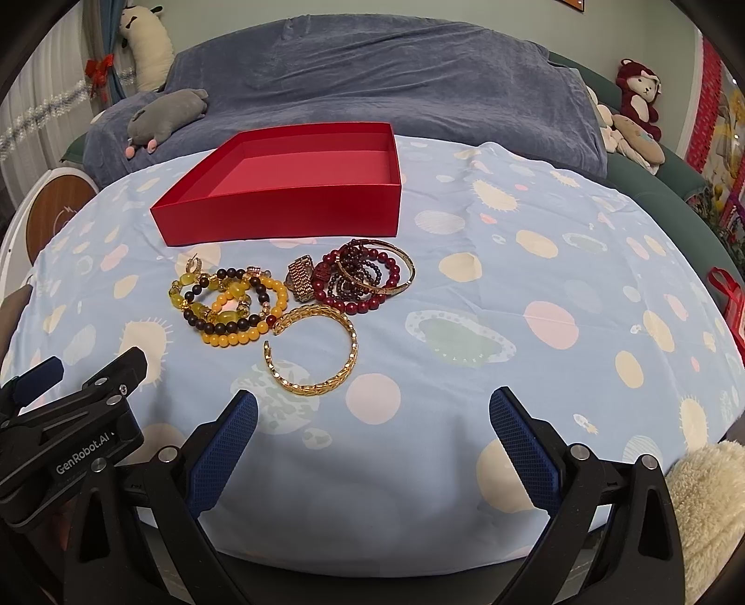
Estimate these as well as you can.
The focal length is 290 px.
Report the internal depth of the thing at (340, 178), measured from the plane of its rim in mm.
47 millimetres
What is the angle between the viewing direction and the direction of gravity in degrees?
42°
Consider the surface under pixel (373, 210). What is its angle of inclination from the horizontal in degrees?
89°
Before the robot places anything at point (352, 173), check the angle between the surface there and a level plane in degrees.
1°
